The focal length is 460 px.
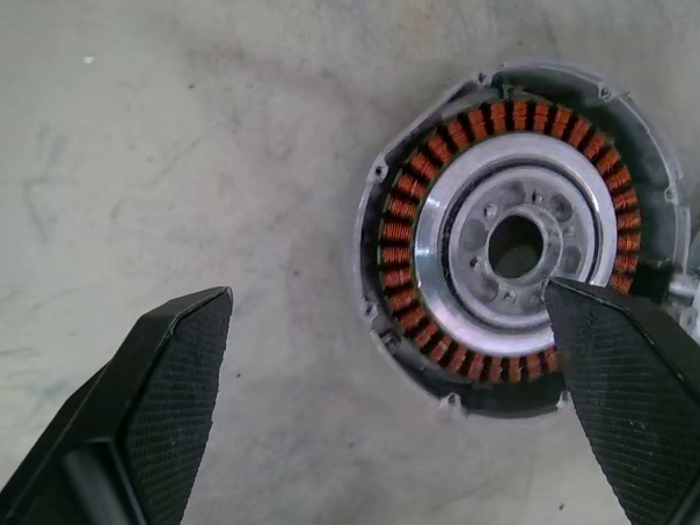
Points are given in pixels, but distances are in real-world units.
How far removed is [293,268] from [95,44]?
8.1cm

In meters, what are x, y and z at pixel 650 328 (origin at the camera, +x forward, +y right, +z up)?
(0.071, 0.046, -0.010)

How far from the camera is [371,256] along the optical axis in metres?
0.137

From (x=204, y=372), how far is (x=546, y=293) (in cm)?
7.3

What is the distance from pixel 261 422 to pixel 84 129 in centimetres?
9.8

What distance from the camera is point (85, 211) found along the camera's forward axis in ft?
0.414

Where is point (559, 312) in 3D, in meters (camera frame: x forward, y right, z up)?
(0.096, 0.043, -0.010)

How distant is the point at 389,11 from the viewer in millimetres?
134

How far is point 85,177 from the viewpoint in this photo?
0.412 ft

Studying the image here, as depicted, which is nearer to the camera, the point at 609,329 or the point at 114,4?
the point at 609,329

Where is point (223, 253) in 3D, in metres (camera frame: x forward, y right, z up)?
(0.133, -0.037, 0.003)

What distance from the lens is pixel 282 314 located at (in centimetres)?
13.9

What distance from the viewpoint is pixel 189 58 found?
127 millimetres

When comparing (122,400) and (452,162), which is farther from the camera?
(452,162)

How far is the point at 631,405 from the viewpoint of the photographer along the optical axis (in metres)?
0.072

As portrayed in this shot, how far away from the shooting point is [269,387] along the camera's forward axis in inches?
5.56

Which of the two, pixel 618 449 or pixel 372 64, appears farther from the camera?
pixel 372 64

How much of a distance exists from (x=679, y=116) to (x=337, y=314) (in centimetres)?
13.2

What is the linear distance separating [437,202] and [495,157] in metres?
0.021

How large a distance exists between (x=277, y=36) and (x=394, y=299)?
0.271ft

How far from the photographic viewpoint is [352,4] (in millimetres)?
132
